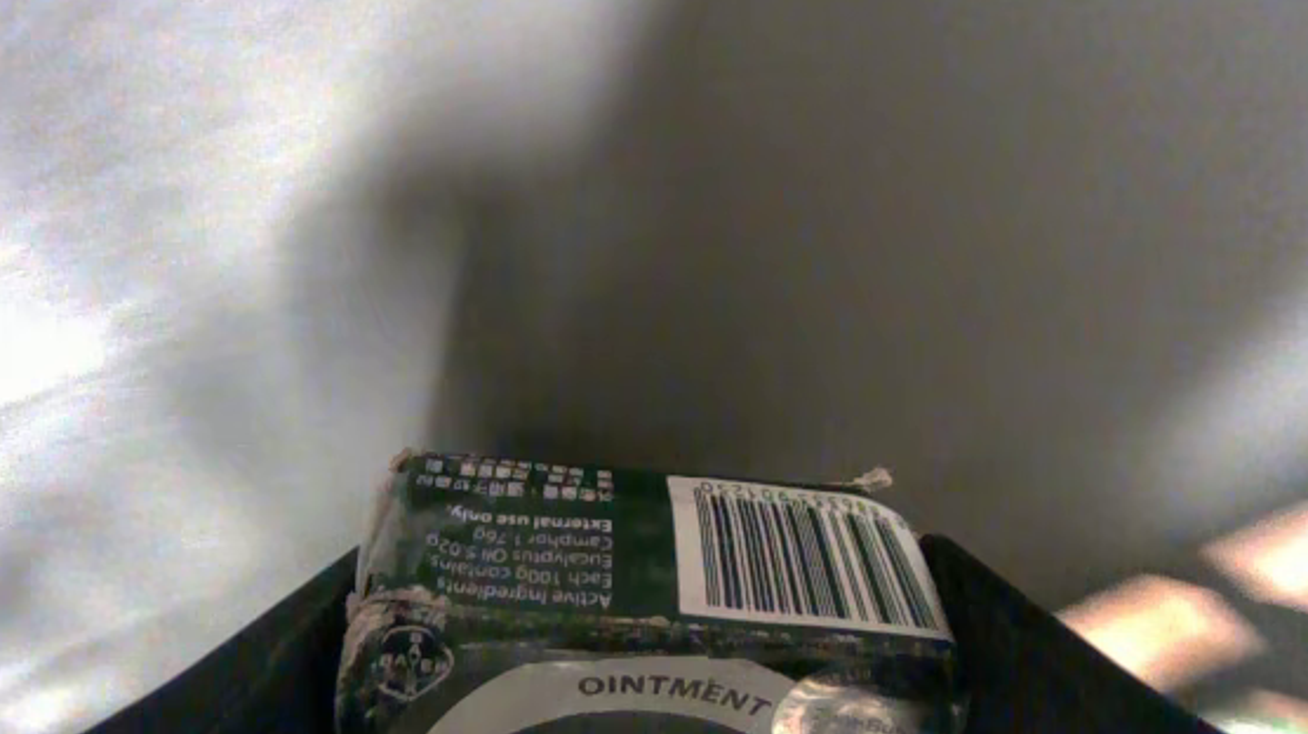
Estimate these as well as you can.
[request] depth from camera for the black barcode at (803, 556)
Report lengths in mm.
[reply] approximately 73 millimeters
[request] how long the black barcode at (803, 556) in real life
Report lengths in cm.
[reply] approximately 2.4 centimeters
